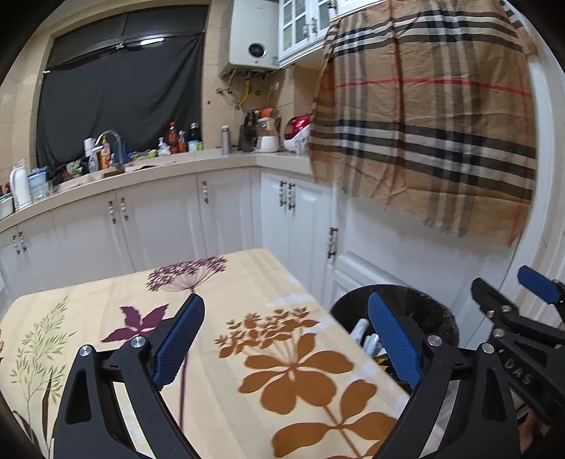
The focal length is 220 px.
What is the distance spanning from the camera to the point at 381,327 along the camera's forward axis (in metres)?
0.092

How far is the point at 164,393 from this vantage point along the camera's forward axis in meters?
0.164

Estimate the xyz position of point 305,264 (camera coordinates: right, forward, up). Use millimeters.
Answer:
(90, 966, -123)

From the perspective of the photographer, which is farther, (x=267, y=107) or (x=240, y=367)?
(x=267, y=107)

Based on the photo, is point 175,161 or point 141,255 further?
point 175,161

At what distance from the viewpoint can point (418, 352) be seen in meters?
0.062

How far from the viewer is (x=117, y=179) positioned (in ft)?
2.508

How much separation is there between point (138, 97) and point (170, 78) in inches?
11.17

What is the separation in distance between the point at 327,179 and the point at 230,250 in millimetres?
816

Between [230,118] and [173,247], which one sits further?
[230,118]

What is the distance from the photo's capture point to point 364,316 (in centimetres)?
45.4

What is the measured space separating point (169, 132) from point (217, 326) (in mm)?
1566

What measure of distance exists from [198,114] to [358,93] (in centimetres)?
136.4

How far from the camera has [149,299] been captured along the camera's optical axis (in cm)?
30.9

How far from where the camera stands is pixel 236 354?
230 millimetres

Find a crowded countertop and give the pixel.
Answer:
(141,166)

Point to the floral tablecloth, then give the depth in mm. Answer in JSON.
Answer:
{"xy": [247, 282], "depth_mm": 364}

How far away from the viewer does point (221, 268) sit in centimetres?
40.5

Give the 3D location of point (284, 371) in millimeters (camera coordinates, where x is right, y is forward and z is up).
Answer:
(-2, 209, -151)

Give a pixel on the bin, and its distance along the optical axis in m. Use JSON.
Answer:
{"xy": [416, 300], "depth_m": 0.427}
